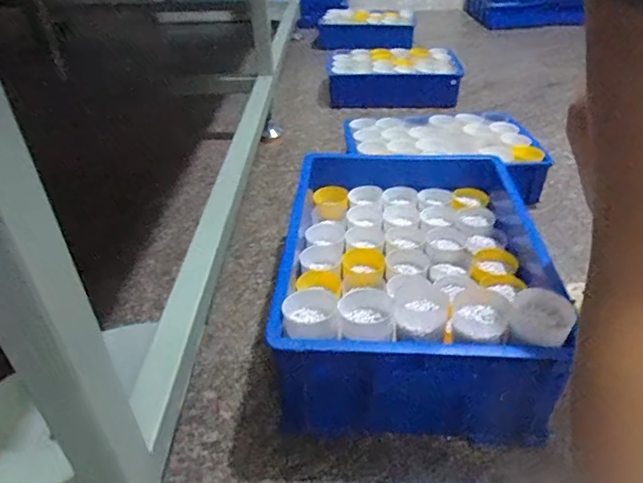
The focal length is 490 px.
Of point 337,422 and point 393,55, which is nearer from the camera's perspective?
point 337,422

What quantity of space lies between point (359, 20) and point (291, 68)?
45.1cm

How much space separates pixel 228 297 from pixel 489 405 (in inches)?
17.19

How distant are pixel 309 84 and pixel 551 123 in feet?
2.43

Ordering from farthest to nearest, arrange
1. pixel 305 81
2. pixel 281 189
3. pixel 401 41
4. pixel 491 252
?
pixel 401 41 → pixel 305 81 → pixel 281 189 → pixel 491 252

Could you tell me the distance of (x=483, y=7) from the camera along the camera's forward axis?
1952mm

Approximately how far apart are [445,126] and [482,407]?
665 mm

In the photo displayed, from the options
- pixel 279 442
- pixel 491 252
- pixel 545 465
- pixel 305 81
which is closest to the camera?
pixel 545 465

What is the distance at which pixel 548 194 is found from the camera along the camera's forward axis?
3.458 ft

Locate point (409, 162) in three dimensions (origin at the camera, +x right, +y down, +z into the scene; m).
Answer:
(0.161, -0.143, 0.898)

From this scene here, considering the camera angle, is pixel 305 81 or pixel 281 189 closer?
pixel 281 189

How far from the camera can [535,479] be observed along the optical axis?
0.55 m

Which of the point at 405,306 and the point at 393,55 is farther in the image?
the point at 393,55

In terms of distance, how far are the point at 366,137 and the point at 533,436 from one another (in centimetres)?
67.6

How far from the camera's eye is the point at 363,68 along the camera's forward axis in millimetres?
1421

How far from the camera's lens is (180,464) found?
0.60 meters

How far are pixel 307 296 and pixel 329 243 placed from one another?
0.22 metres

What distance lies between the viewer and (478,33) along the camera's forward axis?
1945 mm

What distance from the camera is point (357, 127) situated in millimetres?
1103

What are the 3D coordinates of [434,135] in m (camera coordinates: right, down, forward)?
(0.245, -0.230, 1.069)

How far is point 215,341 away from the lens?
2.476 feet

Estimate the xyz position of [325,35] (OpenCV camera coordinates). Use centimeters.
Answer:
(1.2, -70.6, 169.1)

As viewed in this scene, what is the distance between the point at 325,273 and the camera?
71.8 centimetres
